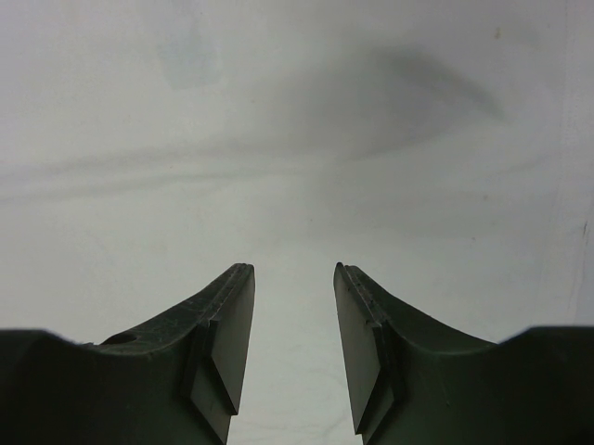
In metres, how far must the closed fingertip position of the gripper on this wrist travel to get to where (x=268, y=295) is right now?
0.112

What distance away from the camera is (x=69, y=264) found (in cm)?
25.2

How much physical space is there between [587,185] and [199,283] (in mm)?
246

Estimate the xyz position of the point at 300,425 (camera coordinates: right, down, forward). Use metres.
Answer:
(0.005, 0.184, 0.326)

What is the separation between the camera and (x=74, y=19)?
17.8 cm

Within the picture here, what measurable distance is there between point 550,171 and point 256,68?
17.0 cm

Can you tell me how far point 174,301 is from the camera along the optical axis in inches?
10.35

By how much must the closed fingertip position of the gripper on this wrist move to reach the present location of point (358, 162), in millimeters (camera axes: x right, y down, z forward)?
(39, -52, 56)

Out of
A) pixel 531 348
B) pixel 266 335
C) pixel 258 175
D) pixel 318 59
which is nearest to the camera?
pixel 531 348

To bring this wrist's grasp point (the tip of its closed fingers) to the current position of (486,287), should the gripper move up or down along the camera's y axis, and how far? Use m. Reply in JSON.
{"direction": "down", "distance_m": 0.026}

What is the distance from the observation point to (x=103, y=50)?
0.184 metres

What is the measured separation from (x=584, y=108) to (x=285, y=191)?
0.162 meters

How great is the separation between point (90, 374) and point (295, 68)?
0.172 meters

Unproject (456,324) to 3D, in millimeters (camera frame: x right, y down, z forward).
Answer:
(115, 73, 259)

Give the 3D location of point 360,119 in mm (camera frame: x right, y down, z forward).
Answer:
(35, -54, 194)

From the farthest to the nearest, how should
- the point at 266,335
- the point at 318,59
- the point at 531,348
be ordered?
the point at 266,335
the point at 318,59
the point at 531,348

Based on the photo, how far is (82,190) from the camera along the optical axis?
22.4cm

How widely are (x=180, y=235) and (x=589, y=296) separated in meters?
0.274

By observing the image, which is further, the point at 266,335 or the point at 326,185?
the point at 266,335

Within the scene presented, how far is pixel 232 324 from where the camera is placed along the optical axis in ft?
0.348

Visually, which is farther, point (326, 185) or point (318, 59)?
point (326, 185)

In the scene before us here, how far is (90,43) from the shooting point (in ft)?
0.599

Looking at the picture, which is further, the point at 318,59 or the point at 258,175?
the point at 258,175

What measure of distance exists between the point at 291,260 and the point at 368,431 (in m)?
0.154

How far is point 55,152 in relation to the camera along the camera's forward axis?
212mm

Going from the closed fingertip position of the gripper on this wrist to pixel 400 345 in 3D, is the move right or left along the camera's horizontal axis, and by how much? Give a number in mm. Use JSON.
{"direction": "right", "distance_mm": 22}

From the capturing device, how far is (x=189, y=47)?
181mm
